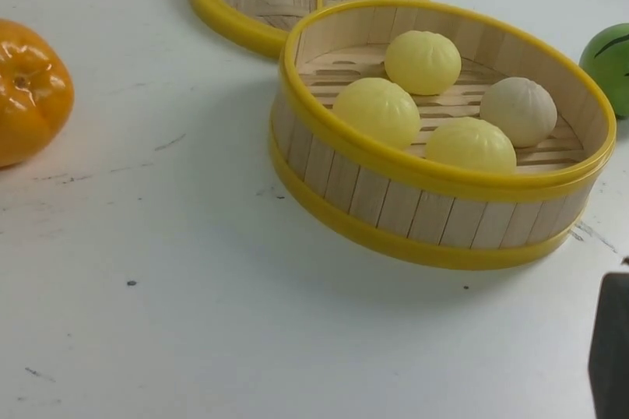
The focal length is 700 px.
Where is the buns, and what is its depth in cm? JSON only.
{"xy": [422, 62], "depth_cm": 48.3}
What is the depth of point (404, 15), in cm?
53.1
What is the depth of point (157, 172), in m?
0.41
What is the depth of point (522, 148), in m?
0.47
